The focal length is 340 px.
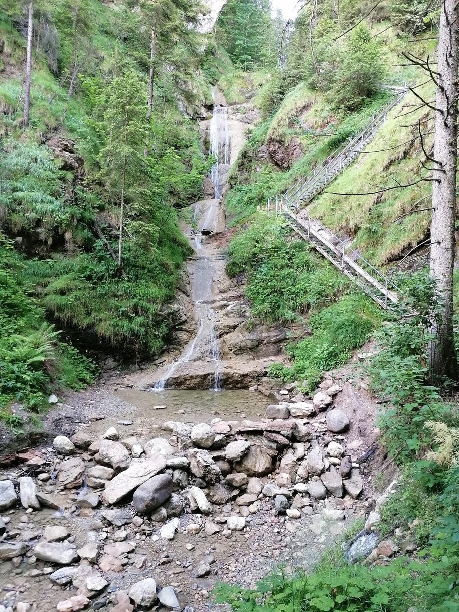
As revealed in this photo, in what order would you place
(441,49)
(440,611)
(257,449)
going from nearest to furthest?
(440,611), (441,49), (257,449)

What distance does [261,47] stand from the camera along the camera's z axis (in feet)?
124

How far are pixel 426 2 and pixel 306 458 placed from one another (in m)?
8.43

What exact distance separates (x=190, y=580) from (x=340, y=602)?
2153 mm

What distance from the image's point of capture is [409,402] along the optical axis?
473cm

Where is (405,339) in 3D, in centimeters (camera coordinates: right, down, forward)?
(262, 50, 507)

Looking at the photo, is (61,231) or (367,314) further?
(61,231)

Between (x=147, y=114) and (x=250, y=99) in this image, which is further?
(x=250, y=99)

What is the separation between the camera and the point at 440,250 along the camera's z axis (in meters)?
4.93

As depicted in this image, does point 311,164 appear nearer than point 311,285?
No

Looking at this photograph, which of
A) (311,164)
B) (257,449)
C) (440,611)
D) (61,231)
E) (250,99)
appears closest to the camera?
(440,611)

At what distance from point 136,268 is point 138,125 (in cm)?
482

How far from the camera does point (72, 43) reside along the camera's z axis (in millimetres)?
20094

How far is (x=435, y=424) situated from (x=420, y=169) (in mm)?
9396

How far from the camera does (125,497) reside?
5.16 m

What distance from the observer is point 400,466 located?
15.5 ft

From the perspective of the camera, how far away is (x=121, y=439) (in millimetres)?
6824

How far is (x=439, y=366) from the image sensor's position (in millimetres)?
4914

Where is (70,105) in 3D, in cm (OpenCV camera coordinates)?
(-796, -1009, 1712)

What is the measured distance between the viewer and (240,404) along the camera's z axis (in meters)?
9.39

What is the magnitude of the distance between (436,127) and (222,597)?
20.6 feet

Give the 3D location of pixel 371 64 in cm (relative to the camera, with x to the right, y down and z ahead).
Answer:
(666, -1134, 1600)

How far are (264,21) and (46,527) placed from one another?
50.0m
